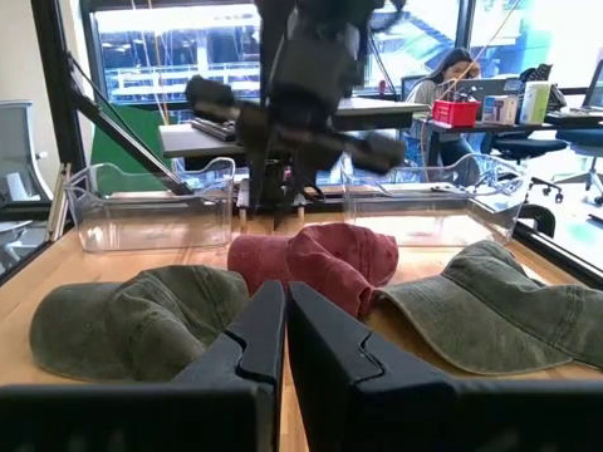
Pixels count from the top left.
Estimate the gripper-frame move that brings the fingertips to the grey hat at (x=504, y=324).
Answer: The gripper should go 215 millimeters right, 154 millimeters down and 214 millimeters forward.
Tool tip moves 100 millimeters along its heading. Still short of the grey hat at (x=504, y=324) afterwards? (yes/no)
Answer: yes
